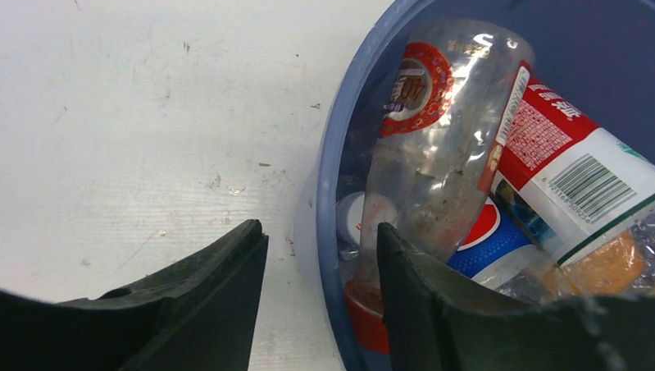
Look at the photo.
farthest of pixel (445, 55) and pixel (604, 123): Pixel (604, 123)
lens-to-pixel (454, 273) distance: 87 mm
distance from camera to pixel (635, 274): 160 mm
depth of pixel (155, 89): 374 mm
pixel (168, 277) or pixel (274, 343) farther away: Pixel (274, 343)
